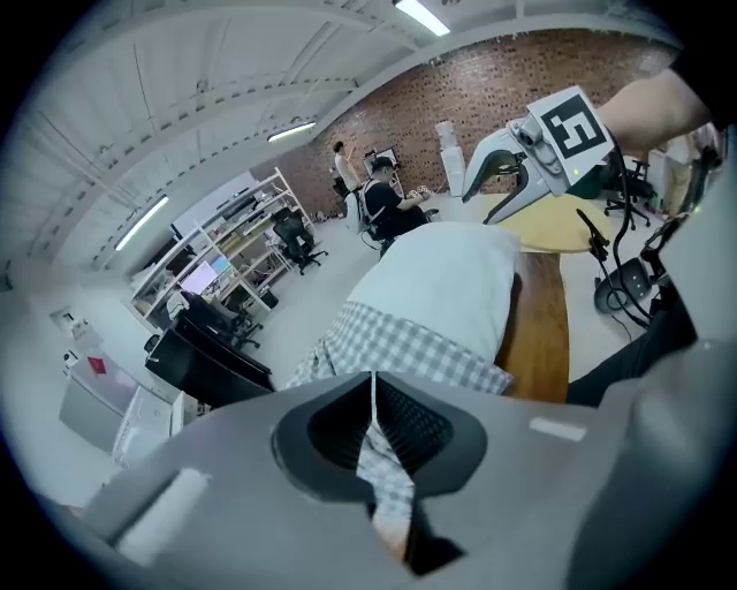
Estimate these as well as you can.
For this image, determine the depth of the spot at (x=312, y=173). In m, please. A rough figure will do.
4.57

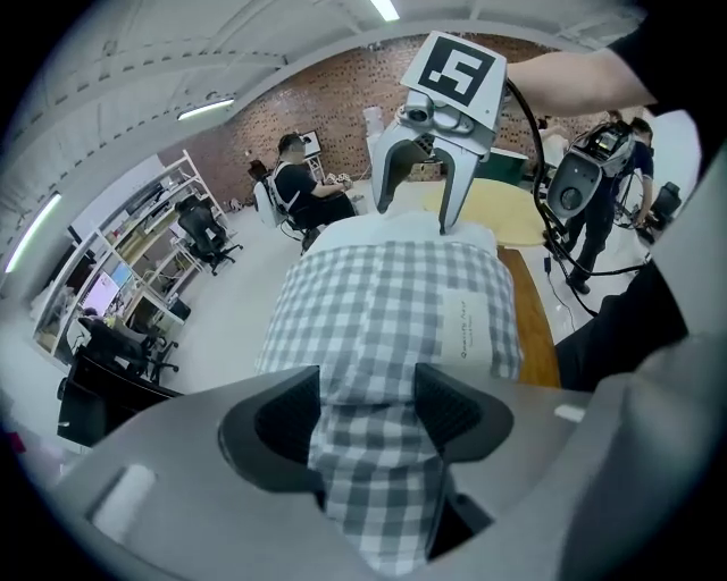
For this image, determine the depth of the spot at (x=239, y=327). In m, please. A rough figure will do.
1.34

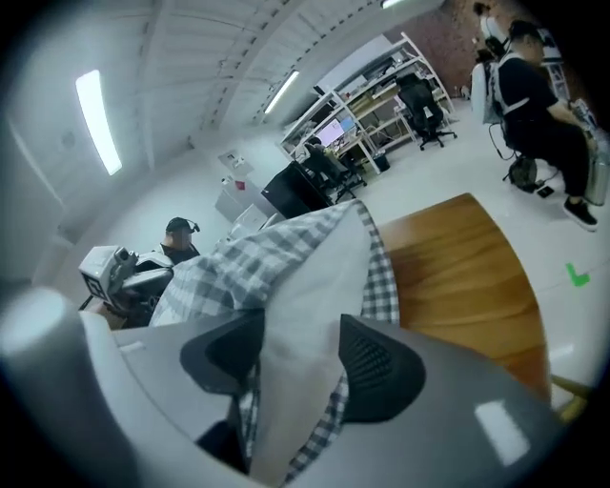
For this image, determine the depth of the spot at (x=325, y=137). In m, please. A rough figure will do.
2.47

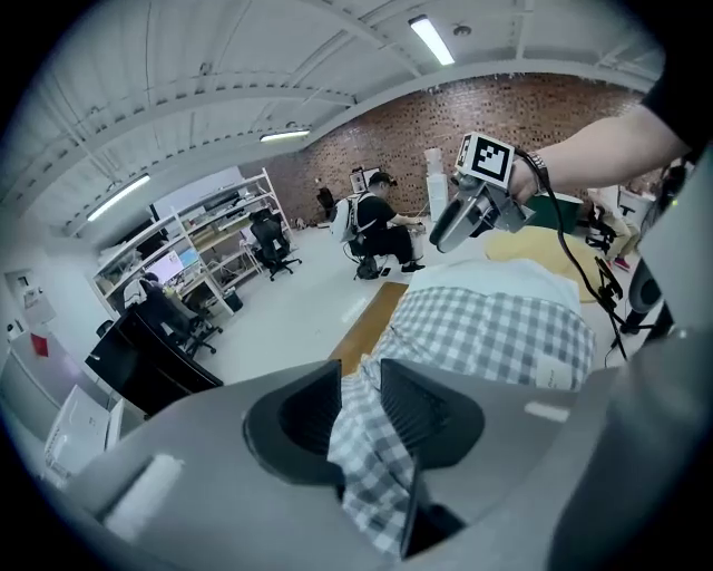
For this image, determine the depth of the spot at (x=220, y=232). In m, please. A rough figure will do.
2.41

